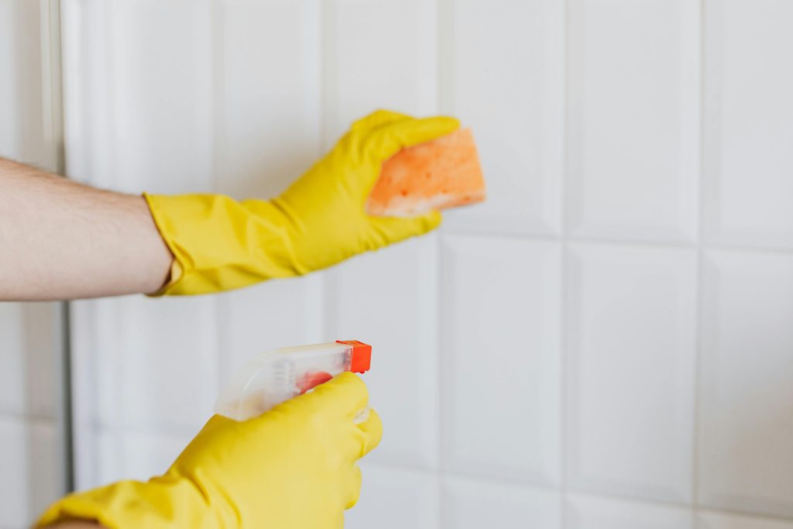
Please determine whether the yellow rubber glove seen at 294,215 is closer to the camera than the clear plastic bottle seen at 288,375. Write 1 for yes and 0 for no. 0
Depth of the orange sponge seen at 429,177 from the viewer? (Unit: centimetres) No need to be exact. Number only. 102
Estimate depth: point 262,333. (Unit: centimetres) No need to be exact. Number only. 113
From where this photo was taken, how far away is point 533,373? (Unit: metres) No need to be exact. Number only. 1.05
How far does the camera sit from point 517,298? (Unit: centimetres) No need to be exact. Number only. 105
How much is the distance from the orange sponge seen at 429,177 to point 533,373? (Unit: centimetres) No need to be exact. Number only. 17
